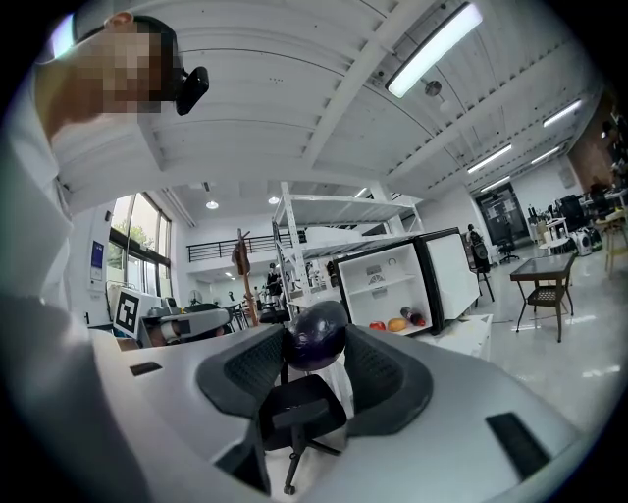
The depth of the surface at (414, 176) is 2.89 meters.
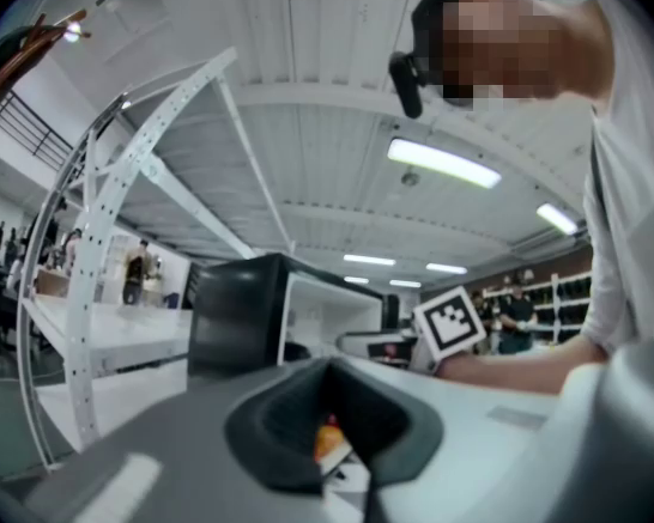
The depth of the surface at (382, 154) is 1.83 meters.
